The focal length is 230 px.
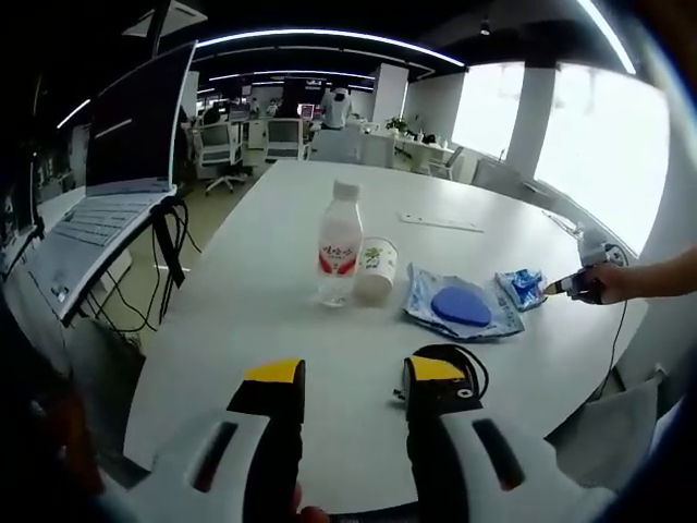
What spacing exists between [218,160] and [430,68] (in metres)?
5.39

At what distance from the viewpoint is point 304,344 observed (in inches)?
10.48

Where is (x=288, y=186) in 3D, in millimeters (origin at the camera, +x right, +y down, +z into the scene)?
(-220, -239, 705)

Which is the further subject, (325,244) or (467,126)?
(467,126)

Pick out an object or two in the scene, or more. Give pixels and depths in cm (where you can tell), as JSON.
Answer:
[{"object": "open laptop", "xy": [104, 185]}, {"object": "paper cup", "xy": [376, 270], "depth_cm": 32.2}, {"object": "white table", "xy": [272, 316], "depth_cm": 29.3}, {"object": "blue tissue pack", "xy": [523, 288], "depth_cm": 37.8}, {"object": "clear water bottle", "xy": [340, 245]}, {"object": "black coiled cable", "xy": [468, 360]}]

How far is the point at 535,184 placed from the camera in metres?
2.17

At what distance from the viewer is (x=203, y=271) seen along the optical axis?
0.34m

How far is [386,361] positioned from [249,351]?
0.17 metres

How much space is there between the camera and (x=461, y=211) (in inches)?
29.49

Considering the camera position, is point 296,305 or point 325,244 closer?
point 325,244

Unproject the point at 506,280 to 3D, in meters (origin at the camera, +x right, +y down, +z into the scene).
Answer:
(0.311, 0.042, 0.396)

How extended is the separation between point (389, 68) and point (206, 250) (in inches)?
253.86

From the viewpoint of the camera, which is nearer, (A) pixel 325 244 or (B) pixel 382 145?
(A) pixel 325 244

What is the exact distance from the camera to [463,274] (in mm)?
438

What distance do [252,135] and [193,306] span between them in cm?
510.6

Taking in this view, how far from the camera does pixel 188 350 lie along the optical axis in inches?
8.57

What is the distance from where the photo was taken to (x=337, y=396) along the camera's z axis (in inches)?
8.54

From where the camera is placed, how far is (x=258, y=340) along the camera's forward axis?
0.847 ft
